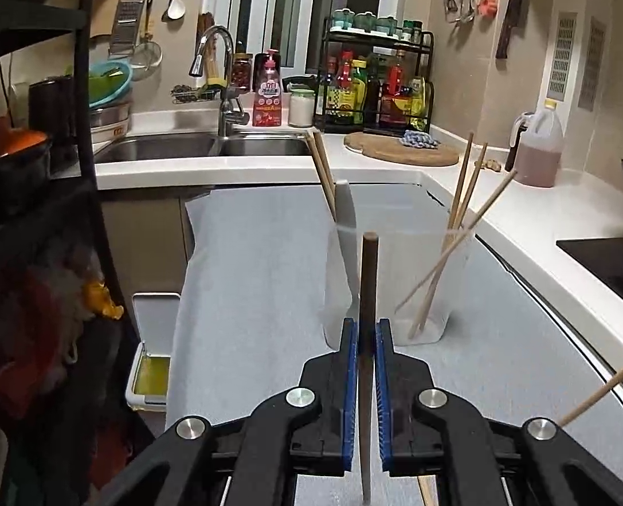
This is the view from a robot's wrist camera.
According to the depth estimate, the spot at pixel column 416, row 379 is 86 millimetres from the camera.
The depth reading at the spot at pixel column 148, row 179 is 736 millimetres.
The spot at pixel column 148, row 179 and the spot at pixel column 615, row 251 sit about 995 millimetres from each other.
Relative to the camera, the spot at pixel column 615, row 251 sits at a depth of 482 millimetres.
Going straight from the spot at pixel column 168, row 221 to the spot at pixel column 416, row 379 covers 812 millimetres.
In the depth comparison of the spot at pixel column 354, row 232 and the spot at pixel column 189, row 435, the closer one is the spot at pixel column 189, row 435.
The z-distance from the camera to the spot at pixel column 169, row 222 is 802 millimetres.
